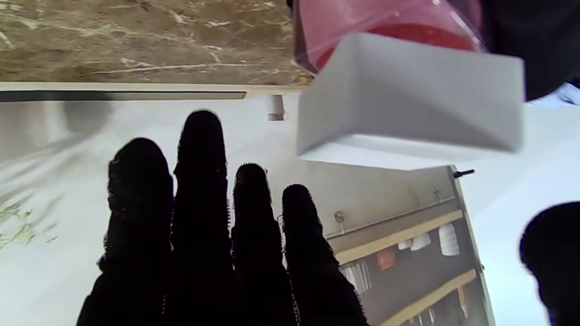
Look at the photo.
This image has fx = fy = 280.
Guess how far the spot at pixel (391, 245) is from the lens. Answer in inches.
About 33.2 inches.
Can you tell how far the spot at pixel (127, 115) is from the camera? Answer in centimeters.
About 55.0 centimeters.
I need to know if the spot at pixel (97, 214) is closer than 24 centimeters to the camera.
No.
